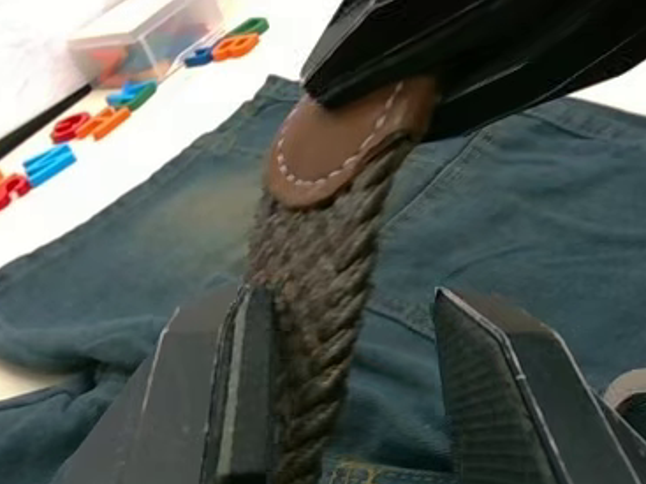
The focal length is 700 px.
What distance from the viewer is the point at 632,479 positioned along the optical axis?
0.062 metres

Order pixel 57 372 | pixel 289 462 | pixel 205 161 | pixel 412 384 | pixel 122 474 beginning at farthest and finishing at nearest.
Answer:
pixel 205 161
pixel 57 372
pixel 412 384
pixel 289 462
pixel 122 474

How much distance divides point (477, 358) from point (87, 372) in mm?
287

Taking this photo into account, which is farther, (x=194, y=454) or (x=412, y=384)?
(x=412, y=384)

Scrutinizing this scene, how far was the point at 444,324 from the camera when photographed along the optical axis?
3.85 inches

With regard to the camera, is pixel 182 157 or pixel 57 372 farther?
pixel 182 157

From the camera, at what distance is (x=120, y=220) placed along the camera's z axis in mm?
469

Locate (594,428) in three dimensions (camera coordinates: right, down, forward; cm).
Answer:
(2.6, 1.8, 6.6)

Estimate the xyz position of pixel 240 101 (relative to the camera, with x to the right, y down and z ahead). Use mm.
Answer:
(-70, -116, 583)

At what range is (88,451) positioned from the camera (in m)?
0.064

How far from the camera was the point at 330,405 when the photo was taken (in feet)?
0.285

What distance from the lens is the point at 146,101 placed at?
67.0cm

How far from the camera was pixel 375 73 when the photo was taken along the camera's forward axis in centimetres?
9.9

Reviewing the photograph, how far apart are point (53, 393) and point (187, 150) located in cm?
24.7

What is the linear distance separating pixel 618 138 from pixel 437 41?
287 mm

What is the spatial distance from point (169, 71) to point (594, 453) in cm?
69.5

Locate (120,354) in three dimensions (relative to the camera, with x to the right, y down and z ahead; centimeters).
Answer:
(-9.4, 5.2, 31.8)

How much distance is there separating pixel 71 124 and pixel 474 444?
656 millimetres

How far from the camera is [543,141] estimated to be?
1.212ft

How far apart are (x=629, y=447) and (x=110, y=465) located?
49 mm

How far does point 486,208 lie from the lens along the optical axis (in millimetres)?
340

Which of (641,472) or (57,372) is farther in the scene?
(57,372)

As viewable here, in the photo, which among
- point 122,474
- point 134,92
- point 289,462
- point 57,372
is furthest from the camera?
point 134,92
